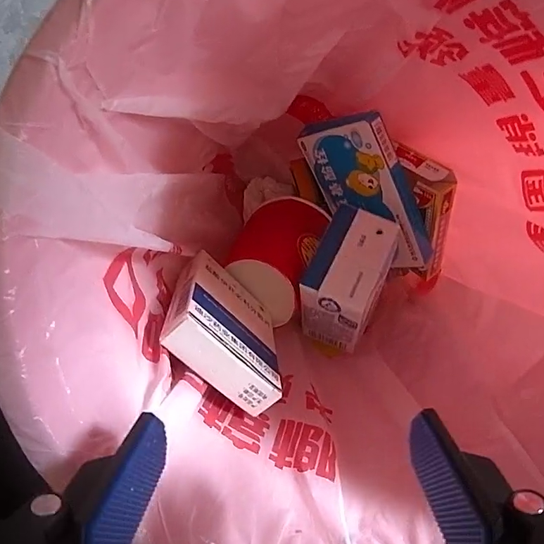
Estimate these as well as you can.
If the hand sits mid-frame, which side of it, right or left, has less room to spare because of the blue cartoon box seen at x=357, y=175? right
Turned upside down by a half turn, would the image show the pink bag seen at x=538, y=153 in its right half? no
If the picture stays fixed, which way must the frame move to put the pink bag seen at x=538, y=153 in the centre, left or right? right
